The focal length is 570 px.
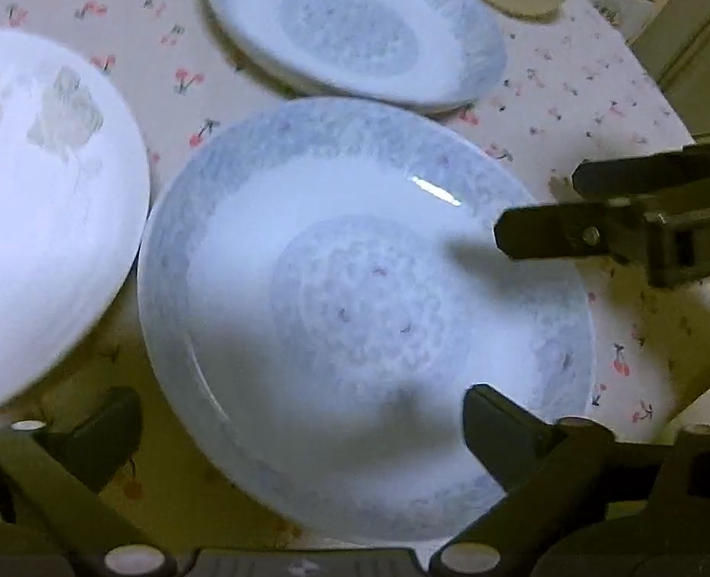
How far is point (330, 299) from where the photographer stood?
21.5 cm

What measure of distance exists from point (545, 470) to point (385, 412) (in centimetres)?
11.9

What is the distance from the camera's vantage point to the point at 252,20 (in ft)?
0.898

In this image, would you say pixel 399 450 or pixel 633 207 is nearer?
pixel 633 207

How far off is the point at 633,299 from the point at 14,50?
1.062 ft

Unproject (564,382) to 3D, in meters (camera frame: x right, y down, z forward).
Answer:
(0.083, 0.037, 0.214)

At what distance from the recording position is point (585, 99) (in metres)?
0.366

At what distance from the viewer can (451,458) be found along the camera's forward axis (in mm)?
200

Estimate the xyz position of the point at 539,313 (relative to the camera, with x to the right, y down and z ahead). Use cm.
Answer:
(7.8, 1.1, 23.3)

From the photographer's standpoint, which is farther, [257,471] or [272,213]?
[272,213]

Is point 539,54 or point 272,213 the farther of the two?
point 539,54

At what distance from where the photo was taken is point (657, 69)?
84.6 cm

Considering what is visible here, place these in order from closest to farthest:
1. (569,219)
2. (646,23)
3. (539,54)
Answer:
(569,219) → (539,54) → (646,23)

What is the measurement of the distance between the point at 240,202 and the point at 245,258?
2.3 cm

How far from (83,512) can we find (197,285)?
0.131 m

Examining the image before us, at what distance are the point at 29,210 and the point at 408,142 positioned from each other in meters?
0.161

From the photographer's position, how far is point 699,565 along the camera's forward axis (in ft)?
0.179

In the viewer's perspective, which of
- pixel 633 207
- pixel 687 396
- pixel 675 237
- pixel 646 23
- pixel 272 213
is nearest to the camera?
pixel 675 237

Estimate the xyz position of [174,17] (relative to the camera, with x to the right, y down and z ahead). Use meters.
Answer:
(-0.093, -0.142, 0.264)

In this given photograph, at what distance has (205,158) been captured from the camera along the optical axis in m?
0.198

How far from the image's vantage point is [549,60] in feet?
1.230

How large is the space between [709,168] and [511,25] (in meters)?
0.220

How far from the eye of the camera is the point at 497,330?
0.233 meters
